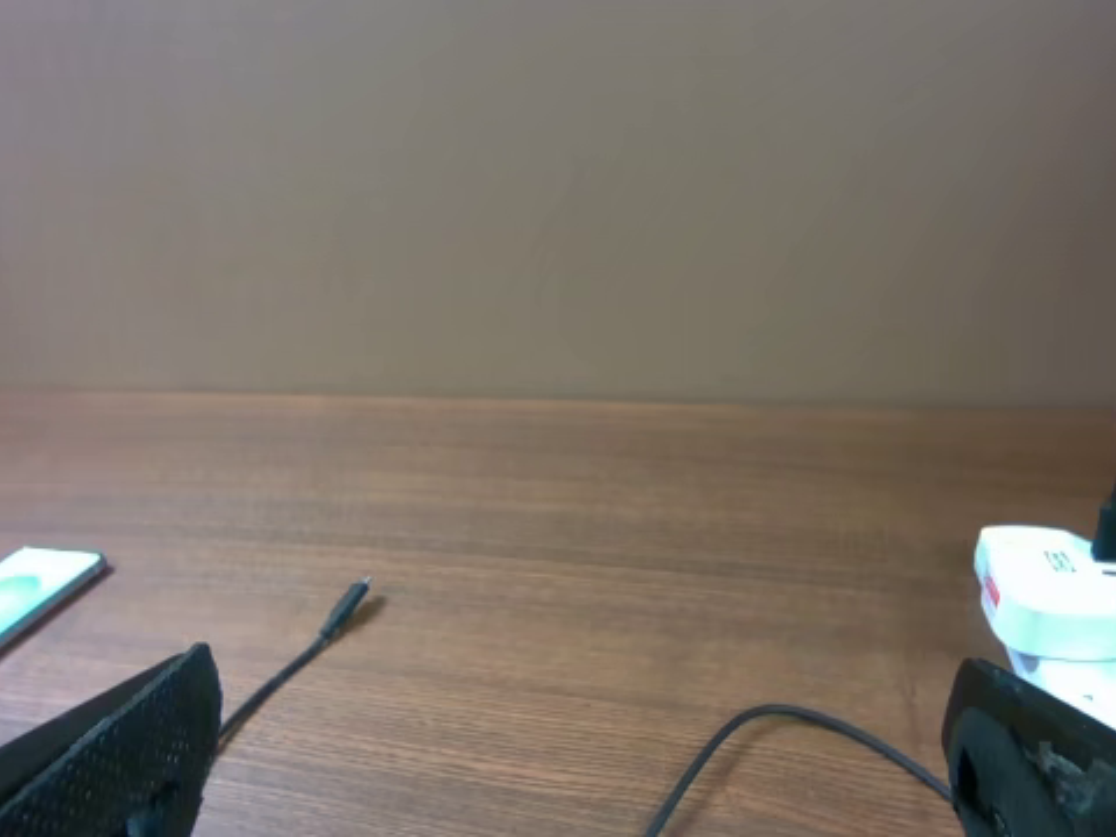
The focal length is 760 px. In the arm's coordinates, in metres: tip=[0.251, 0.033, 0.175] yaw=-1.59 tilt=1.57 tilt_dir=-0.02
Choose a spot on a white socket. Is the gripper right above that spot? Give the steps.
White socket: at (1091, 614)
Spot straight below the gripper: below the image
Offset right in the image ≈ 0.192 m
Offset up in the image ≈ 0.166 m
Image right, in the arm's axes = (cos(yaw), sin(yaw)) = (cos(-1.59), sin(-1.59)) = (-0.019, -1.000)
Image up, in the arm's axes = (-sin(yaw), cos(yaw)) = (1.000, -0.019)
Move = offset right * image right + offset up * image up = 0.192 * (-0.019, -1.000) + 0.166 * (1.000, -0.019) = (0.162, -0.195) m
New position = tip + move = (0.251, 0.033) + (0.162, -0.195) = (0.413, -0.162) m
Length of the move = sqrt(0.162^2 + (-0.195)^2) = 0.254 m
Lined up (within 0.02 m)? 0.254 >= 0.02, so no
